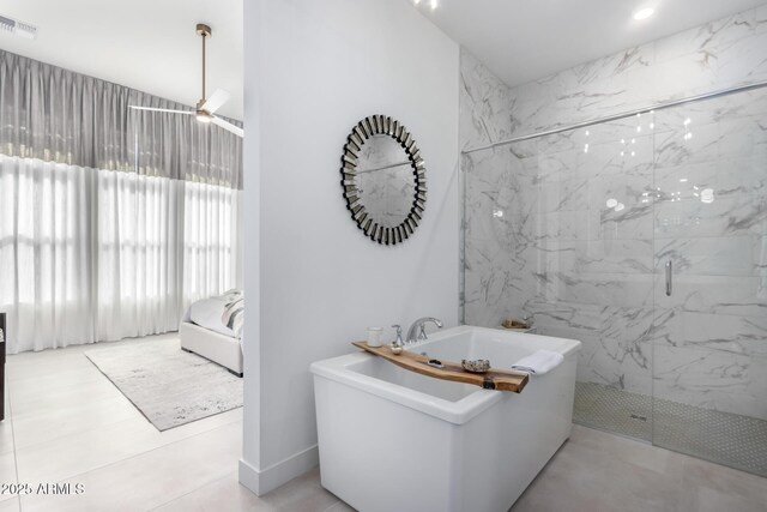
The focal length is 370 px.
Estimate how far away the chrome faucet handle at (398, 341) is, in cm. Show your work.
Opposite edges: (398, 324), (397, 354)
Actual size ≈ 16.6 cm
Apparent size = √((398 - 397)² + (354 - 324)²) = 30 px
Distance = focal length · actual size / apparent size = 370 · 16.6 / 30 = 204.7 cm
